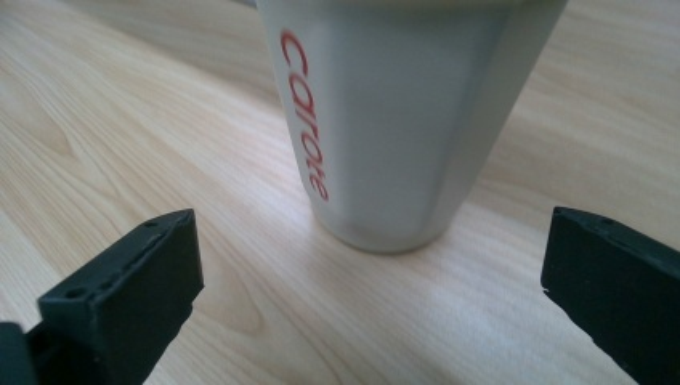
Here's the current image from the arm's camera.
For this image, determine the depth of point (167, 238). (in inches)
It's 2.7 in away.
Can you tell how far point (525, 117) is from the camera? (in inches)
Estimated at 8.1 in.
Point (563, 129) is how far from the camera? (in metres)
Close to 0.199 m.
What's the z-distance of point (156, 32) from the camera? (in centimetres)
28.0 cm, roughly.
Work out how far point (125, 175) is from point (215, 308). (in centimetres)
I get 9.6 cm.
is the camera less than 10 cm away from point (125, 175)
no
